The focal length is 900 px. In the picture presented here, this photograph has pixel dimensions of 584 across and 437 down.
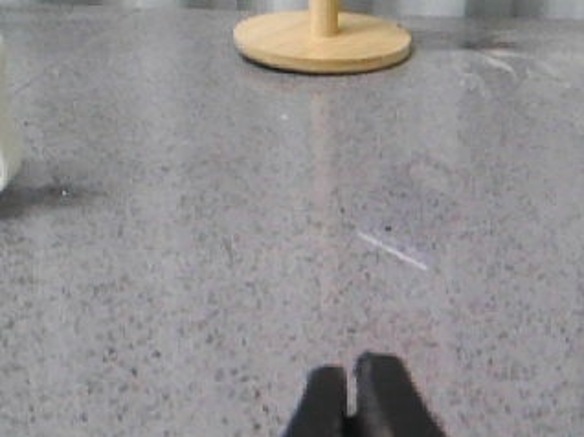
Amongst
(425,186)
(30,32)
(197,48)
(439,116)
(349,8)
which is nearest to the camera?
(425,186)

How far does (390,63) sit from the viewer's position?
592mm

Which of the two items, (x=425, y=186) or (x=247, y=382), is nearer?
(x=247, y=382)

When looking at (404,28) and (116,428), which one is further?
(404,28)

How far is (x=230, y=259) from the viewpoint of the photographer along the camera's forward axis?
0.352m

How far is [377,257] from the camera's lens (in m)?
0.350

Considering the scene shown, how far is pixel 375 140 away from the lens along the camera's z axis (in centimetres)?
47.1

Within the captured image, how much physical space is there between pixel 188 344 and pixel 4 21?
1.657 ft

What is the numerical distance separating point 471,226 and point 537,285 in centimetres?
5.3

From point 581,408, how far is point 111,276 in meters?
0.175

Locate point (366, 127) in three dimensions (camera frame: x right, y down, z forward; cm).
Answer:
(4.1, -5.0, 48.9)

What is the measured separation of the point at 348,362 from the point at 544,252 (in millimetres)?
109

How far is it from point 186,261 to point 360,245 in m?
0.069

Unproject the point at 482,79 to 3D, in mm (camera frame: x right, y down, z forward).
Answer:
(122, -89, 567)

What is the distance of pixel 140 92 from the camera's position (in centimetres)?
54.8

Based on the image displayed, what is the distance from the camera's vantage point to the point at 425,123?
1.610 feet

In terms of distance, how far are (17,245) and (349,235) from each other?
0.433 ft

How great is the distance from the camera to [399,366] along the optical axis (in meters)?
0.111

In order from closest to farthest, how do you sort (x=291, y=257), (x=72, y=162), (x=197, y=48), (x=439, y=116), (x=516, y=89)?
(x=291, y=257) < (x=72, y=162) < (x=439, y=116) < (x=516, y=89) < (x=197, y=48)

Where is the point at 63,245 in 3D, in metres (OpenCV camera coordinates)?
(-0.090, 0.010, 0.367)

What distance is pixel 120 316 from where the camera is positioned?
0.316m

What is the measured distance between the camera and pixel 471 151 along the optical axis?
452 mm

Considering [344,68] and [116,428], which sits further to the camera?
[344,68]
